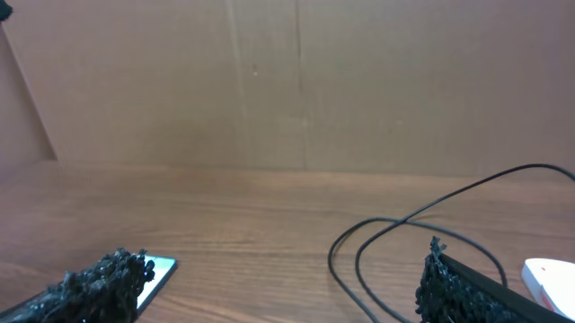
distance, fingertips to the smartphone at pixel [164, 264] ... 387 millimeters.
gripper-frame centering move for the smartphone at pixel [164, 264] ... Left by 176 millimeters and down by 240 millimeters.
